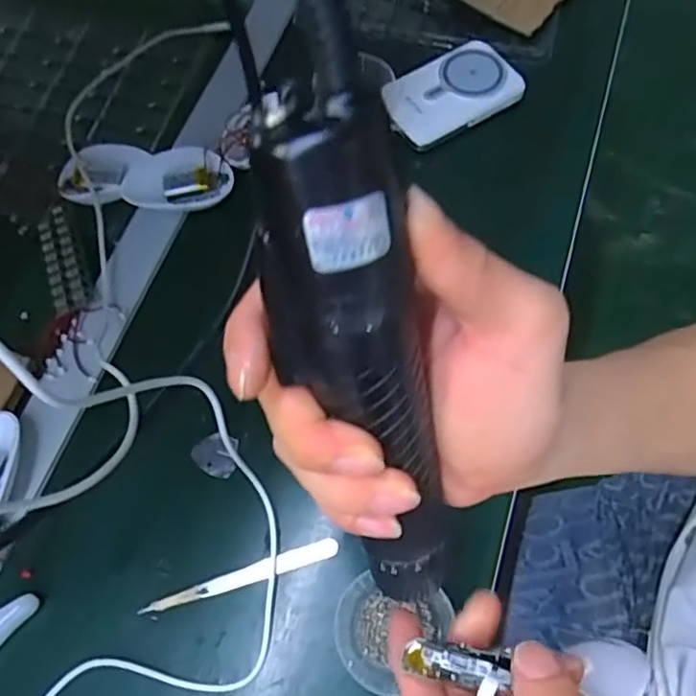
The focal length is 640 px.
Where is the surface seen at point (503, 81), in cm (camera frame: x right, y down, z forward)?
(13.0, -22.2, 53.3)

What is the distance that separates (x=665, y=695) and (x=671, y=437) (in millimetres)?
255

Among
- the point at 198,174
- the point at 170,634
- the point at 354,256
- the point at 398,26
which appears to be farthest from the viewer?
the point at 398,26

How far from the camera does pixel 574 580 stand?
20.66 inches

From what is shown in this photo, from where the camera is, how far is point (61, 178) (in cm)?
53.3

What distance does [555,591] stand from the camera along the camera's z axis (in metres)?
0.528

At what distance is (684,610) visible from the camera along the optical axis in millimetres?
437

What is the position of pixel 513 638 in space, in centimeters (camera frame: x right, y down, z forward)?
(13.8, 24.2, 53.6)

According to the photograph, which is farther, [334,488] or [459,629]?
[459,629]

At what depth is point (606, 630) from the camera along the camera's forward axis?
1.685ft

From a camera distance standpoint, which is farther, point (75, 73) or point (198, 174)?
point (75, 73)

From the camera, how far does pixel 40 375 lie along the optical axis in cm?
46.8

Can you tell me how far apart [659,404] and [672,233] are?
1054 mm

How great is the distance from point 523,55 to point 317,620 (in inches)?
19.36

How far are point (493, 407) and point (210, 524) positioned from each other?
0.857 ft

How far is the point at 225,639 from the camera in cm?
38.9

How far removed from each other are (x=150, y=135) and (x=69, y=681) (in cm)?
42.6

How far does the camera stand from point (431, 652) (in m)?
0.268

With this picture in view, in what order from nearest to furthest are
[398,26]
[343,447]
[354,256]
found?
[354,256], [343,447], [398,26]

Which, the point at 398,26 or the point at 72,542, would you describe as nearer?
the point at 72,542

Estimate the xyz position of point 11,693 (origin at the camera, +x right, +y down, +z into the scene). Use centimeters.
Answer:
(-19.8, 20.4, 37.8)

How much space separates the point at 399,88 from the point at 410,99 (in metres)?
0.013

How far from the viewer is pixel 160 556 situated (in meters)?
0.409
